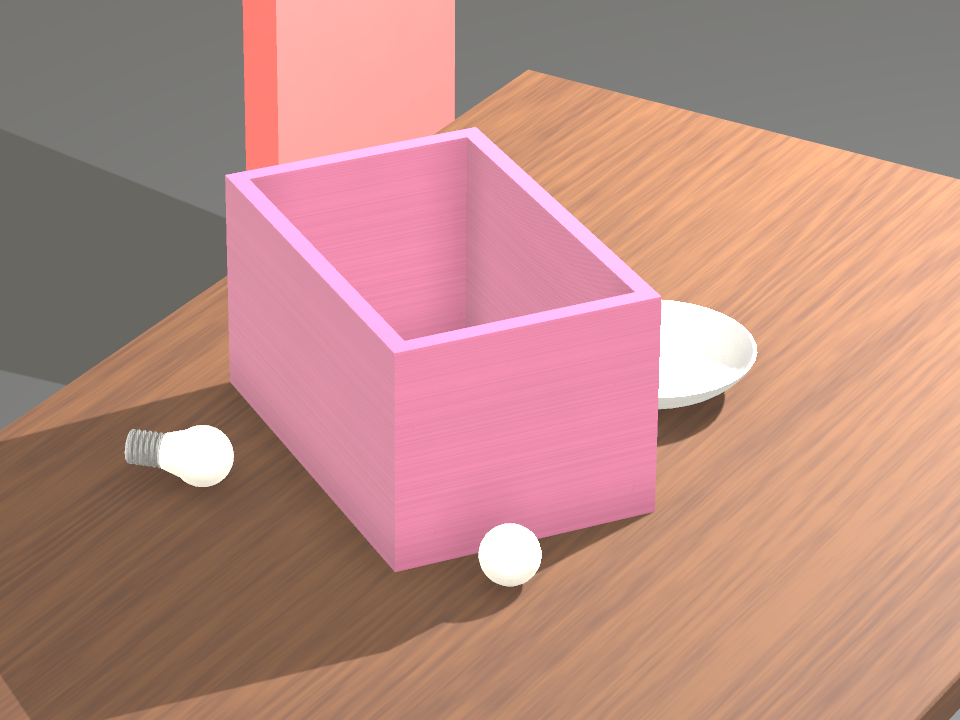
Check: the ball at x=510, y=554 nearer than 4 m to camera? yes
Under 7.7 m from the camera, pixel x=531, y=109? yes
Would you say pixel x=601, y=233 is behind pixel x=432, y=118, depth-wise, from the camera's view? no
